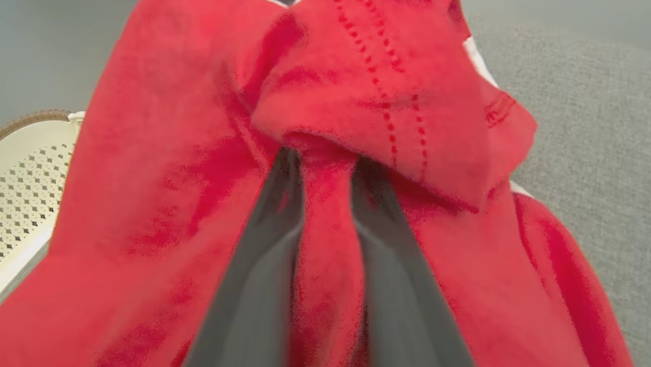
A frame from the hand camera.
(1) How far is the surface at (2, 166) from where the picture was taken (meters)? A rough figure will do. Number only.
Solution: 0.54
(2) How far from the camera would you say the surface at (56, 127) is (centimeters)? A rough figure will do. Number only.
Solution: 55
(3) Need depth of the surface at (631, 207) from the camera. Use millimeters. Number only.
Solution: 180
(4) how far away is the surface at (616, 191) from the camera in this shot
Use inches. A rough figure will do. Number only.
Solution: 7
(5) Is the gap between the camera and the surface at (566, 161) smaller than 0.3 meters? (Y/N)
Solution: Y
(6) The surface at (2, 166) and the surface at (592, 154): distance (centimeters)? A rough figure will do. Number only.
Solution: 61
